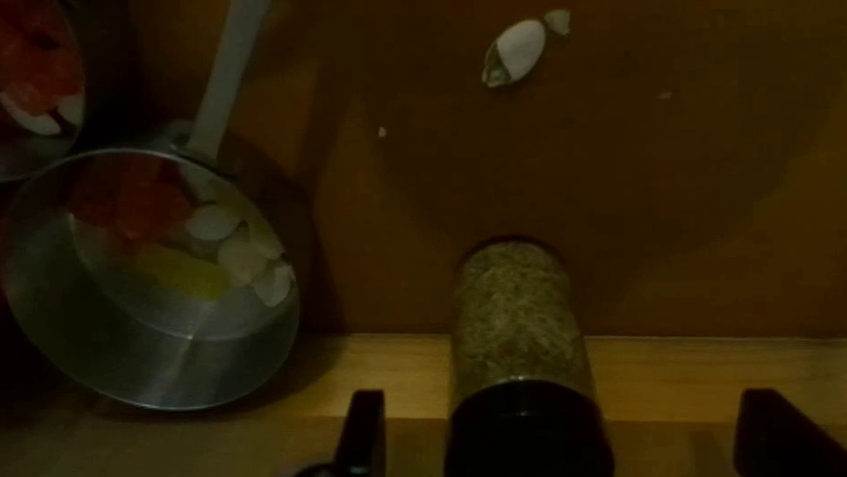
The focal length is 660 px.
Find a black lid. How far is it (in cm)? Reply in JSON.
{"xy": [530, 452], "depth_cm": 18.6}
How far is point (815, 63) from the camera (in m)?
0.203
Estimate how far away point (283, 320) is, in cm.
23.8
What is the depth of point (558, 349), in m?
0.203
